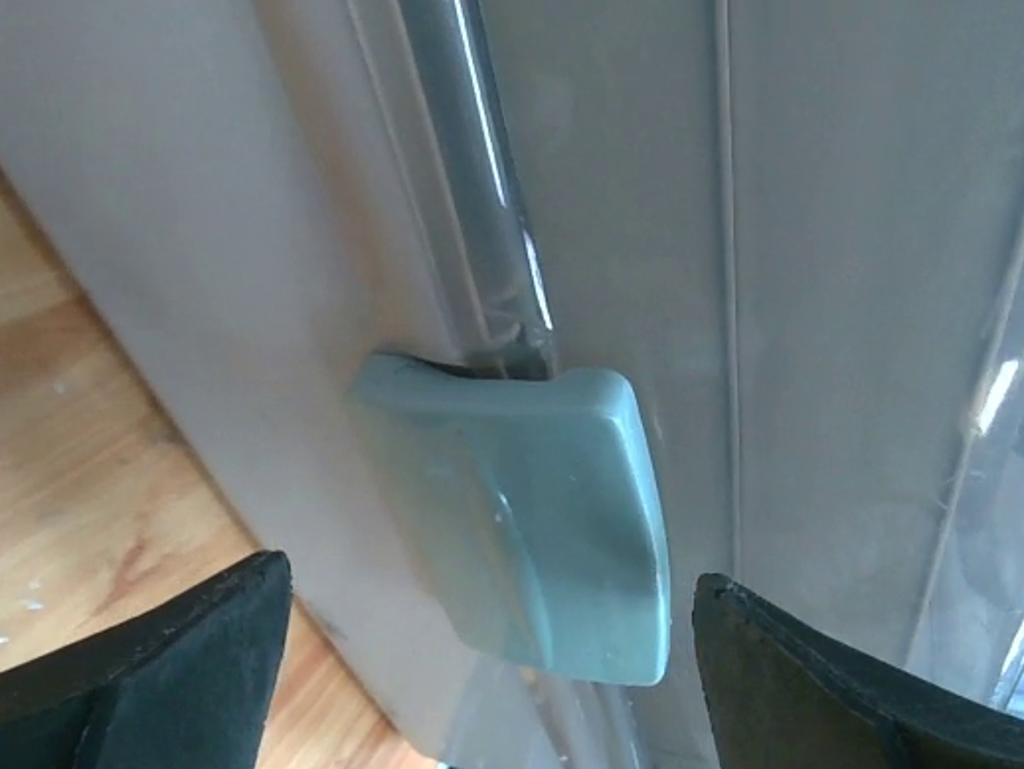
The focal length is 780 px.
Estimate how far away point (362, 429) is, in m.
0.150
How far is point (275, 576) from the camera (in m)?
0.140
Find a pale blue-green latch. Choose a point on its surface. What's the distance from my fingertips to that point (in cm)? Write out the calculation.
Where the fingertips would meet: pixel (488, 577), depth ≈ 14.9 cm
Pale blue-green latch: pixel (522, 483), depth ≈ 14.2 cm
Ahead = object depth - fingertip depth = 14.2 - 14.9 = -0.7 cm
Right of the fingertips ≈ 0.6 cm
Down from the fingertips ≈ -1.8 cm
Straight-line distance = √(ahead² + right² + down²) = √((-0.7)² + 0.6² + (-1.8)²) = 2.0 cm
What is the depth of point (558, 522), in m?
0.147
